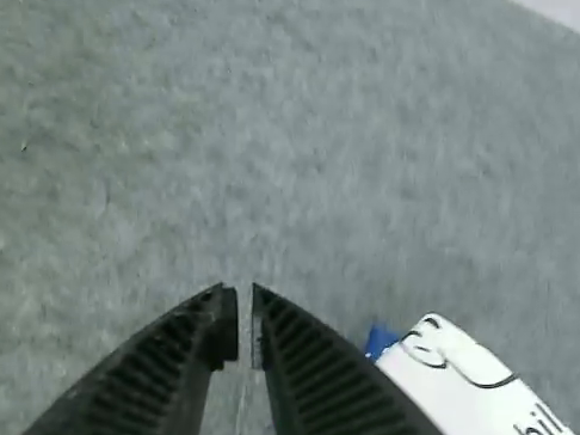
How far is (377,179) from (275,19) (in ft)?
0.447

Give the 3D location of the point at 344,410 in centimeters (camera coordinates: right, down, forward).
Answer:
(0.9, 3.2, 9.0)

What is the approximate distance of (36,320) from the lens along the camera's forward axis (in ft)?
0.889

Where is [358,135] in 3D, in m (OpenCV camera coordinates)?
(0.048, -0.057, 0.379)

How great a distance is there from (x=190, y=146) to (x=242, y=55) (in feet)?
0.267

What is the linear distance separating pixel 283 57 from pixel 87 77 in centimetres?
13.2

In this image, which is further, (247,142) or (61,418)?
(247,142)

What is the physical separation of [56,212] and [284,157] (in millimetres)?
142

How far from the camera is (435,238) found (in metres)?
0.374

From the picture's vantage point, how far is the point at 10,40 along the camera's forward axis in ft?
1.034

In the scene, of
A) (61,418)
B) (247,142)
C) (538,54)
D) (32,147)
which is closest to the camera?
(61,418)

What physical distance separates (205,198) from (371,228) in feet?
0.367

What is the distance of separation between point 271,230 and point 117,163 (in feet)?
0.324

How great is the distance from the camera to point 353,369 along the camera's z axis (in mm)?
98

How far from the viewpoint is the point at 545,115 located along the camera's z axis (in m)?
0.449

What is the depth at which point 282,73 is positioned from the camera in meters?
0.374

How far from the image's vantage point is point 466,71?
436mm

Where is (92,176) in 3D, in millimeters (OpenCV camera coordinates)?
(-111, -23, 303)

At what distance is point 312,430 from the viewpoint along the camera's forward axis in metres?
0.087

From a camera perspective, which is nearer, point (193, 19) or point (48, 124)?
point (48, 124)

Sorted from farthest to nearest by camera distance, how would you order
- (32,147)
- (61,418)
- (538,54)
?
(538,54) → (32,147) → (61,418)

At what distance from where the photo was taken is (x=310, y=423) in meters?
0.089

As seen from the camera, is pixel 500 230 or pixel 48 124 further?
pixel 500 230
